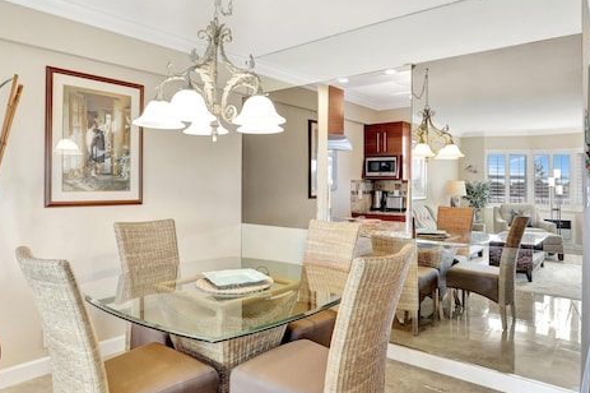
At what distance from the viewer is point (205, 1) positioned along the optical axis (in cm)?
271

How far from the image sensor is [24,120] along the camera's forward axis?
2.71 meters

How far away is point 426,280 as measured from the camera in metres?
3.07

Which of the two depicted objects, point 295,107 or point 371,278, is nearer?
point 371,278

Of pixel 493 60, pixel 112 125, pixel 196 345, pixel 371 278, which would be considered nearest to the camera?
pixel 371 278

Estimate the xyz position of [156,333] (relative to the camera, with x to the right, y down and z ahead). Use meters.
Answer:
(-0.77, 0.76, 2.35)

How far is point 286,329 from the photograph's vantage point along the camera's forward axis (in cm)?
232

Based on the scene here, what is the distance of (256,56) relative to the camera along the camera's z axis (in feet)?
12.6

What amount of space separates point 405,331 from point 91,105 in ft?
9.38

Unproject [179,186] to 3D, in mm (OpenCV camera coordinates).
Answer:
(-979, -85, 3527)

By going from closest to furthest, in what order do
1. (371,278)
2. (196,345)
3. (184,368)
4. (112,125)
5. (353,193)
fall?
(371,278) → (184,368) → (196,345) → (112,125) → (353,193)

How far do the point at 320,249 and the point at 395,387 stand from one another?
101cm

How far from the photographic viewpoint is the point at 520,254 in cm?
253

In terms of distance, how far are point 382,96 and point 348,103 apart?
42 cm

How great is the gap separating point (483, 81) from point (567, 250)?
1.19 metres

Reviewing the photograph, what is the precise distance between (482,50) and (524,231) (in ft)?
4.01

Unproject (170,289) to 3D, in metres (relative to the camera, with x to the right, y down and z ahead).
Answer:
(-0.68, 0.51, 2.30)

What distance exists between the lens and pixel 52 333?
157cm

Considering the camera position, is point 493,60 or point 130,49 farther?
point 130,49

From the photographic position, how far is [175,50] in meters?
3.42

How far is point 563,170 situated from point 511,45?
86 cm

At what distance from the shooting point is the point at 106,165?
307cm

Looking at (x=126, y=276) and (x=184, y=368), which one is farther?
(x=126, y=276)
